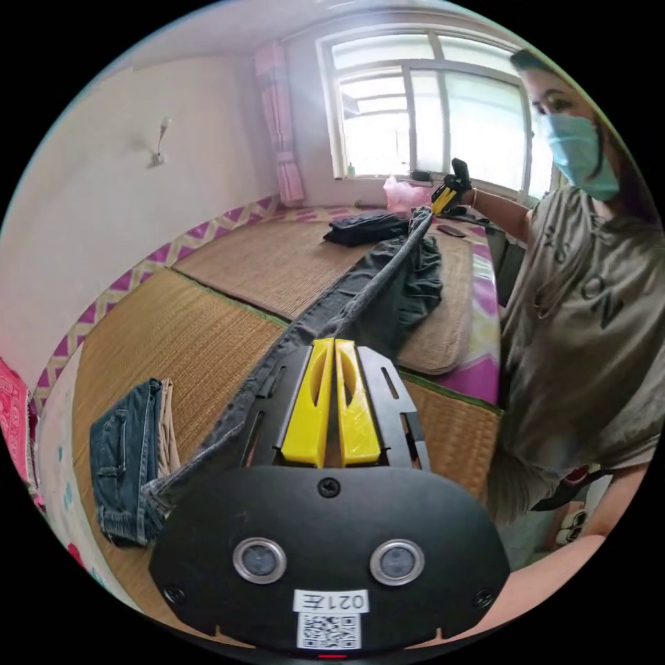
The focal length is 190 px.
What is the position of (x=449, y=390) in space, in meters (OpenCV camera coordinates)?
(0.259, 0.115, 0.387)

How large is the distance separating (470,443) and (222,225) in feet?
8.36

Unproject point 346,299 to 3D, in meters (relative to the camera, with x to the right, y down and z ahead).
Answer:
(0.036, -0.130, 0.632)

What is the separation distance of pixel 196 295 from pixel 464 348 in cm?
113.7

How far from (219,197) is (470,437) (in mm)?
2614

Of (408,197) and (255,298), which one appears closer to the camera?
(255,298)

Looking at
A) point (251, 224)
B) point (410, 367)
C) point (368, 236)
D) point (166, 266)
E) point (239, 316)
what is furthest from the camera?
point (251, 224)

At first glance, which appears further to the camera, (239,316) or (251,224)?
(251,224)

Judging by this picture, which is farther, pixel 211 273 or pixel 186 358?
pixel 211 273

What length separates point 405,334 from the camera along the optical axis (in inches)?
20.80

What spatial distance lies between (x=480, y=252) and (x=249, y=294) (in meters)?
1.26

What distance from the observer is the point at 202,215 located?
150.4cm

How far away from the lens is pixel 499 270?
139.4 centimetres

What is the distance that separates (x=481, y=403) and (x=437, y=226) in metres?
1.41

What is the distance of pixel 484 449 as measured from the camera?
0.27m

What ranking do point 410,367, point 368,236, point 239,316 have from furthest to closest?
point 368,236 → point 239,316 → point 410,367

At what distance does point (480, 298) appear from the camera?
2.003 feet

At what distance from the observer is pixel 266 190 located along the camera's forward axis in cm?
195.1

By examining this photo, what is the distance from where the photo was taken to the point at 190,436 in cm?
35.4

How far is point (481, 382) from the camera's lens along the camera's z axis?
15.48 inches

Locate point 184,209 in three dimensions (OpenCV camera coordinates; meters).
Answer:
(-1.483, -1.276, 1.318)

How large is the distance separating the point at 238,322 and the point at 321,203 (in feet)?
6.92

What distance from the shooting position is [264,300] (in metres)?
0.70
